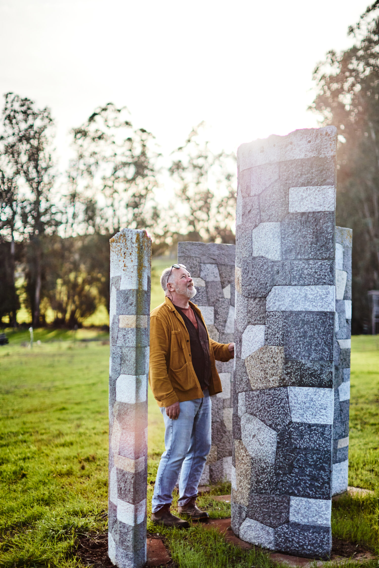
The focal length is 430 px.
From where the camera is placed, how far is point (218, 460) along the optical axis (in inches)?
188

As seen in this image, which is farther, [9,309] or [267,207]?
[9,309]

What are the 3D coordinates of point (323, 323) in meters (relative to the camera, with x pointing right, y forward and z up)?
(1.02, 3.27, -0.30)

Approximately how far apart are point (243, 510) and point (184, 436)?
74 centimetres

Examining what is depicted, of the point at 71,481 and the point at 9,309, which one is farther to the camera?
the point at 9,309

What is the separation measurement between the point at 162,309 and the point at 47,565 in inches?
80.1

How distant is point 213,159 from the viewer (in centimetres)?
2592

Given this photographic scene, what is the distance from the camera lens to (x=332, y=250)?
129 inches

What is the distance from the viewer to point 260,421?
3.45m

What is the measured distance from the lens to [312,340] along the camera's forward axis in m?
3.28

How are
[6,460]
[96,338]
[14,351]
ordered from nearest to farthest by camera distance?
1. [6,460]
2. [14,351]
3. [96,338]

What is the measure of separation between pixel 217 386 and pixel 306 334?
1073mm

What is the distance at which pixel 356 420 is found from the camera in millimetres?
7358

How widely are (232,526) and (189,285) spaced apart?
6.73ft

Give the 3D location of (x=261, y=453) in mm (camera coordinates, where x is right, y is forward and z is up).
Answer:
(573, 3432, -1337)

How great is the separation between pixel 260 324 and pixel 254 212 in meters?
0.92

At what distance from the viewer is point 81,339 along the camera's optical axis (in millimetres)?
20333

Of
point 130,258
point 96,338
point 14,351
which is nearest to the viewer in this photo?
point 130,258

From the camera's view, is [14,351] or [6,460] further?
[14,351]

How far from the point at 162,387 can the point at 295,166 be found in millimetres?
2064

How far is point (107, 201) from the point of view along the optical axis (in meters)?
25.4

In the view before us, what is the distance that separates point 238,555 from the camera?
3.25 metres

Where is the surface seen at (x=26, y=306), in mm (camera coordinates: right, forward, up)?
(-9595, 25542, -1325)
